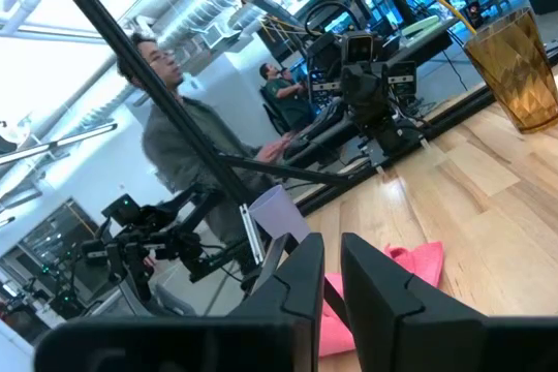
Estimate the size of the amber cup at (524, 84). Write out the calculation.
True span ≈ 16.5 cm
Edges: (493, 23), (546, 127)
Span in the image = √((546 − 493)² + (127 − 23)²) = 117 px
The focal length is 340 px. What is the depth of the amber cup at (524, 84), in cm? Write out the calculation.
Depth = focal length × true span ÷ span in the image = 340 × 16.5 ÷ 117 = 47.9 cm
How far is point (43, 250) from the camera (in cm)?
420.8
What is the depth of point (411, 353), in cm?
5.8
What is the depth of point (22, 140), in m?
3.982
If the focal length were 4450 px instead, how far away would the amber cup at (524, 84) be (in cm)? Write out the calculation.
Depth = focal length × true span ÷ span in the image = 4450 × 16.5 ÷ 117 = 627.6 cm
